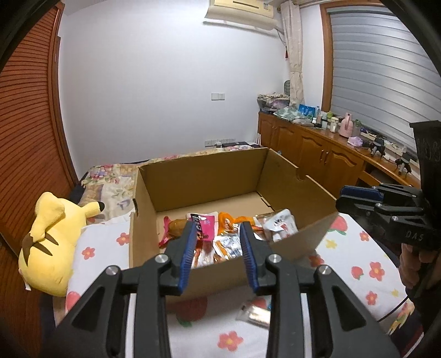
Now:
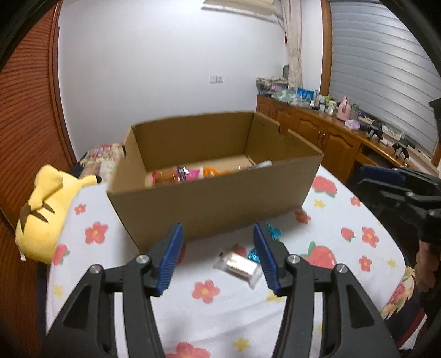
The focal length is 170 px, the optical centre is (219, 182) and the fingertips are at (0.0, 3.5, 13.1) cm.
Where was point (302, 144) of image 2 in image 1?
[320, 191]
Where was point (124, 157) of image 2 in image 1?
[136, 214]
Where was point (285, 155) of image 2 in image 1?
[301, 197]
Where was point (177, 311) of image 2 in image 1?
out of view
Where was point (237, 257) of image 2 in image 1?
[258, 310]
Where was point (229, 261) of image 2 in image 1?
[251, 315]
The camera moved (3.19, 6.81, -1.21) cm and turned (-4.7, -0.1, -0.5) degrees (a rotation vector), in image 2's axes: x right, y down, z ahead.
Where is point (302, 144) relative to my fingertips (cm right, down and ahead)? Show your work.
Match in image 1: (320, 191)
Lens distortion: too large to triangulate
Depth: about 27.7 cm
Right of the camera: about 15.2 cm
Down from the camera: about -7.1 cm
Offset = (right, down, depth) - fingertips = (15.2, -7.1, 27.7) - (0.0, 3.5, 13.1) = (15.2, -10.6, 14.6) cm
Would closing now pinch that exact spot? no
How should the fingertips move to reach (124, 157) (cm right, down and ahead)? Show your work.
Match in image 1: (136, 214)
Lens distortion: too large to triangulate
Depth: about 23.9 cm
Right of the camera: about -15.2 cm
Down from the camera: about -4.1 cm
Offset = (right, down, depth) - fingertips = (-15.2, -4.1, 23.9) - (0.0, 3.5, 13.1) = (-15.2, -7.6, 10.8) cm
Would closing now pinch that exact spot? no
